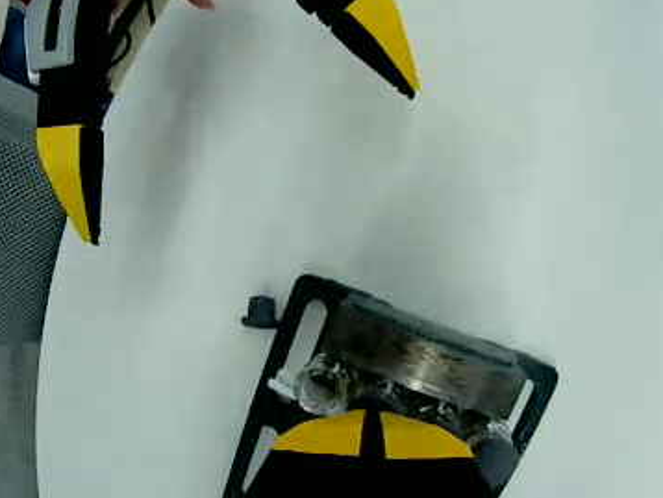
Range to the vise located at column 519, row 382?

Roughly 12.1 cm

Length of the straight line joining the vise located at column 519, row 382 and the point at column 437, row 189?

Roughly 10.1 cm

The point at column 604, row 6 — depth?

Roughly 16.8 cm

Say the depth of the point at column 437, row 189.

Roughly 18.6 cm

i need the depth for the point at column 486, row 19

Roughly 18.5 cm

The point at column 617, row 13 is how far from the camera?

Roughly 16.6 cm

